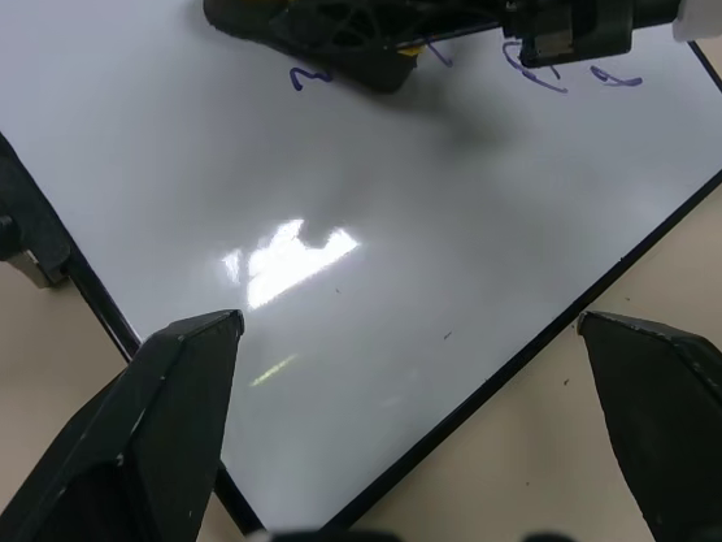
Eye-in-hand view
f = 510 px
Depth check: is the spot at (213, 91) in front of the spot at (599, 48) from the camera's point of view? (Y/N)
N

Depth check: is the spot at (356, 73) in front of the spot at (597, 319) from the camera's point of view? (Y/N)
N

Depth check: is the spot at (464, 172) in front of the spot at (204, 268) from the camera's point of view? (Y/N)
N

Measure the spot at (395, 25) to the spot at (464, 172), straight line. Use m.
0.059 meters

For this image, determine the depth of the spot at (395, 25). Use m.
0.139 meters

